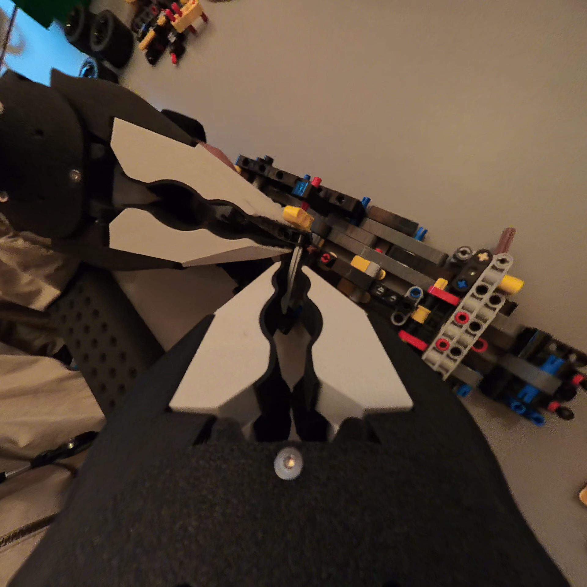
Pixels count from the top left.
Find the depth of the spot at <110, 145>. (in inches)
That's 5.0 inches.
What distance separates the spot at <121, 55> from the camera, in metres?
I'd estimate 0.275 metres.
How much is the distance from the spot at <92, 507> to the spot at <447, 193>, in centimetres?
My estimate is 19.4 centimetres.
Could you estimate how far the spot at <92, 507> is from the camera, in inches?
Depth: 1.9 inches.
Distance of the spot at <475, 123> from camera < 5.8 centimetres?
No.
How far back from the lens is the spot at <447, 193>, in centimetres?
Roughly 14.8 centimetres from the viewpoint.
